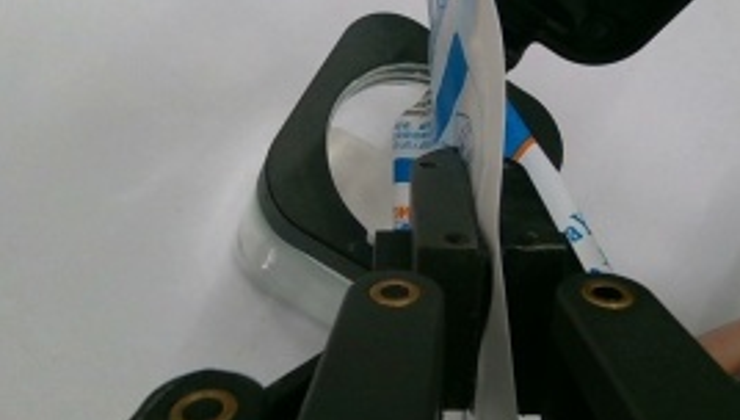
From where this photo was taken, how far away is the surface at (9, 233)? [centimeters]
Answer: approx. 19.9 cm
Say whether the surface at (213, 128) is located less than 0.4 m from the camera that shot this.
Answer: yes
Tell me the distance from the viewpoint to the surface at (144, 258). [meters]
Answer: approx. 0.209 m
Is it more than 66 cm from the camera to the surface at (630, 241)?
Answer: no
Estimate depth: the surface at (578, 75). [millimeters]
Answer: approx. 297 mm
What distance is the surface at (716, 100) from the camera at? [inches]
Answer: approx. 12.8 in
